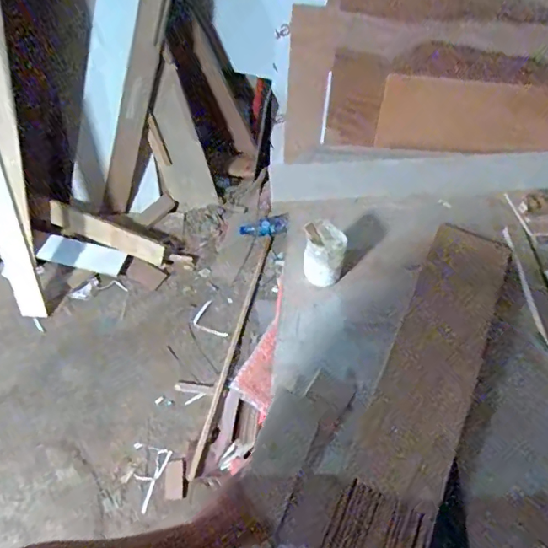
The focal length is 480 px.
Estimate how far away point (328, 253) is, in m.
0.747
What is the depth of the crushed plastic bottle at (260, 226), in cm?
172.4
